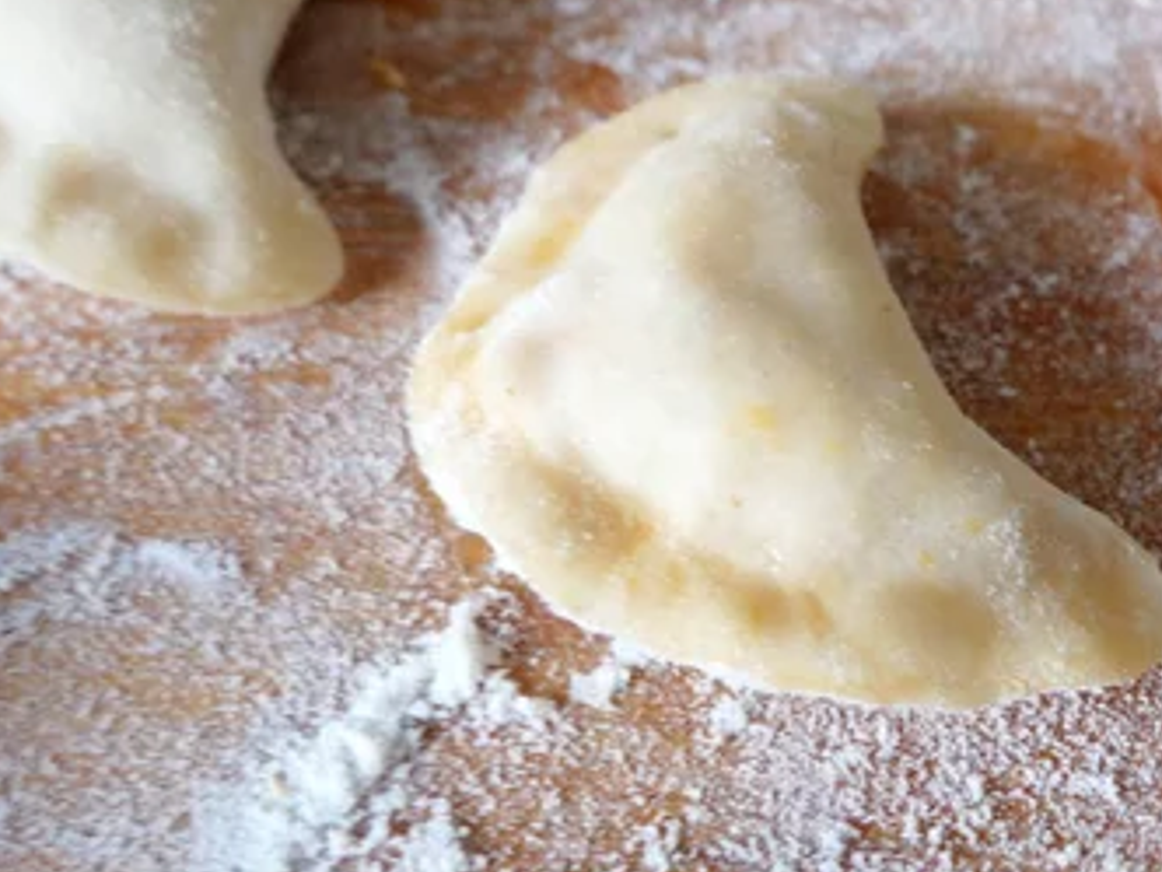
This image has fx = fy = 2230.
Prompt: What's the depth of the dumpling dough near (754,425) in this frame? [cm]
Response: 22.4 cm or so.

Prompt: Could you tell me how far apart the dumpling dough near (754,425) and point (57,285) really are? [cm]
Response: Around 8.2 cm, point to point.

Prompt: Give me the depth of point (57,285). [cm]
Response: 24.6 cm from the camera.

Prompt: If you stretched a string from point (439,152) straight to point (670,57), how long would it be? [cm]
Response: It comes to 3.1 cm.

Prompt: Depth to point (670,57), please. [cm]
Response: About 27.6 cm from the camera.

Prompt: What's the camera depth reading for point (439,152)? [cm]
Response: Looks like 26.4 cm.

Prompt: What's the distance from my viewpoint to point (82,8)? [cm]
Response: The depth is 24.9 cm.

